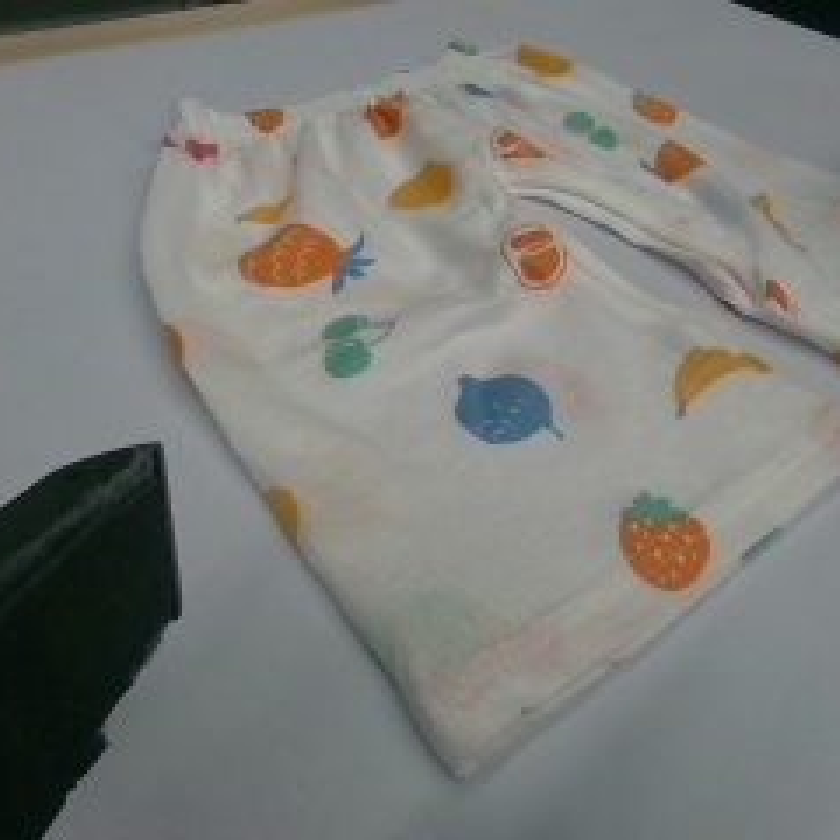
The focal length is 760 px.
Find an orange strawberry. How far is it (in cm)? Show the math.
Location: (663, 533)
Edge pixels: (624, 519), (703, 571)
Size in pixels = √((703 - 624)² + (571 - 519)²) = 95 px
Physical size ≈ 2.3 cm
Distance from the camera = focal length · physical size / size in pixels = 760 · 2.3 / 95 = 18.4 cm
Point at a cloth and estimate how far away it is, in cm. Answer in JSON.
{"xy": [526, 453], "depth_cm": 21.0}
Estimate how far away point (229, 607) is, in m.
0.17
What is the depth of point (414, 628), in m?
0.17
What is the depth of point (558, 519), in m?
0.19
